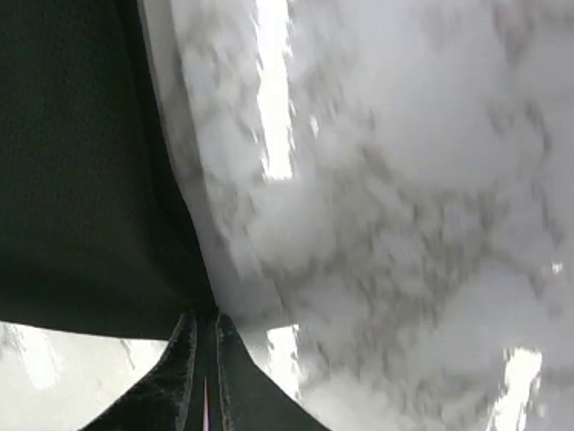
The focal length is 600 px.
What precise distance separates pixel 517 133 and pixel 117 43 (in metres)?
0.08

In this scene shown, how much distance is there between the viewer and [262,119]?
119mm

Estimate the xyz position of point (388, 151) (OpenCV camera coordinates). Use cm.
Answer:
(1.8, -1.2, 11.4)

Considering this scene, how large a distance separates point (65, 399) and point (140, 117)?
0.12 m

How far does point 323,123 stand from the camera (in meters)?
0.12

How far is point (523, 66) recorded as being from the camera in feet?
0.33

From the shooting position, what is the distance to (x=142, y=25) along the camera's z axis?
11.8 centimetres

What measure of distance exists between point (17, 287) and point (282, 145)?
10.1 centimetres

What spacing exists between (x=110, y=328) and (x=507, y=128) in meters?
0.12

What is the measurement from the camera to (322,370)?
0.15 m

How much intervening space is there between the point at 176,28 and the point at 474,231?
6.8 cm

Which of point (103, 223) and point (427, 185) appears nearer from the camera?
point (427, 185)

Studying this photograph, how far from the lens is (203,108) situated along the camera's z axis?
122mm

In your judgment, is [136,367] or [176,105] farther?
[136,367]

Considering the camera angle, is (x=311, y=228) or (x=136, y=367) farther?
(x=136, y=367)

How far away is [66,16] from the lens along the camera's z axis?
119mm

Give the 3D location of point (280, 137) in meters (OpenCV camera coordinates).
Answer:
(-0.001, -0.015, 0.120)

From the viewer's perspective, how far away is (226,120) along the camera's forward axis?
12.2cm

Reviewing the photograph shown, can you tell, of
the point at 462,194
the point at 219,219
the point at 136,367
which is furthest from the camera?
the point at 136,367

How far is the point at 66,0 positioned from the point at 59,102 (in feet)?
0.08

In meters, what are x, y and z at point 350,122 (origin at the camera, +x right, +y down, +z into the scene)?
(0.011, -0.017, 0.113)

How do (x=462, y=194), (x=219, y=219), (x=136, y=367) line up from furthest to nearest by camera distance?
(x=136, y=367), (x=219, y=219), (x=462, y=194)

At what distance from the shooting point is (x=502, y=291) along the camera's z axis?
12.0 cm
